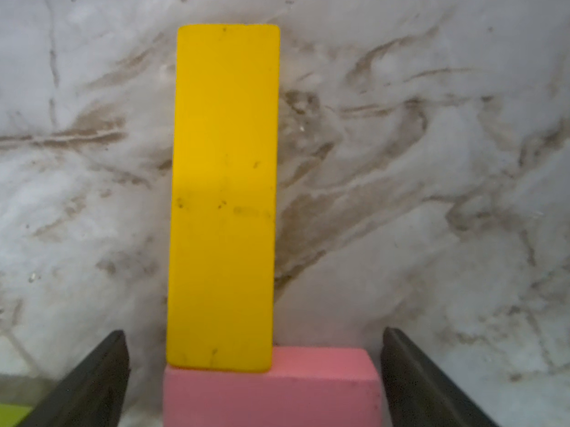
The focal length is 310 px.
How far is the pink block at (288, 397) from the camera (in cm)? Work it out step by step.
True size ≈ 6.0 cm
Edges: (163, 397), (380, 397)
Size in pixels = 380 - 163 = 217 px
Distance from the camera = focal length · true size / size in pixels = 310 · 6.0 / 217 = 8.6 cm
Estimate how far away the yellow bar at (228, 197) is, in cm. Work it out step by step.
True size ≈ 2.9 cm
Edges: (172, 196), (275, 199)
Size in pixels = √((275 - 172)² + (199 - 196)²) = 103 px
Distance from the camera = focal length · true size / size in pixels = 310 · 2.9 / 103 = 8.7 cm
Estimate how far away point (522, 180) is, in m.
0.097
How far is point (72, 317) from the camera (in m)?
0.103
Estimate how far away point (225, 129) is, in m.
0.087
